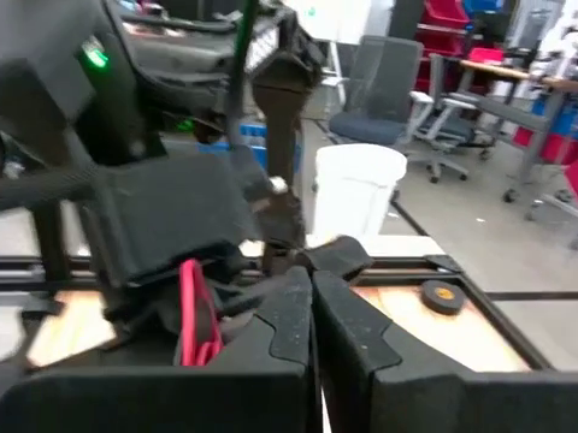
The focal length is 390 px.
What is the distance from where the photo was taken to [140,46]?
201 mm

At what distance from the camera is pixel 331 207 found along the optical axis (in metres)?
1.95

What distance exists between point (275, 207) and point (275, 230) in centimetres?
4.2

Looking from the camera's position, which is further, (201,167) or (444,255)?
(444,255)

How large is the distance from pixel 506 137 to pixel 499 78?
23.45 inches

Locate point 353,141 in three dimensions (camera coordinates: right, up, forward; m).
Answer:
(0.459, 0.540, 2.831)

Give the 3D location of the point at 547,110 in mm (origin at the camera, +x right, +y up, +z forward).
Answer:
(1989, 822, 3073)

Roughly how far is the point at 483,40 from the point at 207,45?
4733mm

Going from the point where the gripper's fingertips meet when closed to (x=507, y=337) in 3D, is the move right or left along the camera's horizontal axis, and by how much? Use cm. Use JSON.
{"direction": "right", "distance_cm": 35.6}

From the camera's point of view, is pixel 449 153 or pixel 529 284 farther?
pixel 449 153

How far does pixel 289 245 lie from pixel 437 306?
0.938 feet

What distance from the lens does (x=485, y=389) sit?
3.6 cm

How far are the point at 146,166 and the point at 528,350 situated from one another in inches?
27.42

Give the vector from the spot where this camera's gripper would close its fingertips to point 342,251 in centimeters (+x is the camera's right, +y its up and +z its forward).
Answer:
(1.8, 0.3, 6.7)

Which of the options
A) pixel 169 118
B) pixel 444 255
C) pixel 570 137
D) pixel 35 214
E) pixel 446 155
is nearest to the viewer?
pixel 169 118

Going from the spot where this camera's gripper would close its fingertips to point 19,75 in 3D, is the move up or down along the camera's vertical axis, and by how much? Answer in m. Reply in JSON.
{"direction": "up", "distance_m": 0.060}

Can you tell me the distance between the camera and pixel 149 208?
4.34 inches

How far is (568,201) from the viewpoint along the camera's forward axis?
2.95 metres

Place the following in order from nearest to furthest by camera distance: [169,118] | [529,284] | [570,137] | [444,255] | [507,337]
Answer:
[169,118], [507,337], [444,255], [529,284], [570,137]

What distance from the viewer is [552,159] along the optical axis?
121.63 inches

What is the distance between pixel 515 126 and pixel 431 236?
1.68 metres

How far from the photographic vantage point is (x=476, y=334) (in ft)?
2.17

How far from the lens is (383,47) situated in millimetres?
2919

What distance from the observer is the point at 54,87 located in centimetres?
11.9

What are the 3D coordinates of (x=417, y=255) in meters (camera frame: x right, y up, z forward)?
(0.269, -0.082, 0.832)

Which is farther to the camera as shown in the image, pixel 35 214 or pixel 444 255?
pixel 444 255

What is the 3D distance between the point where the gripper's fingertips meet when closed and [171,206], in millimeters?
46
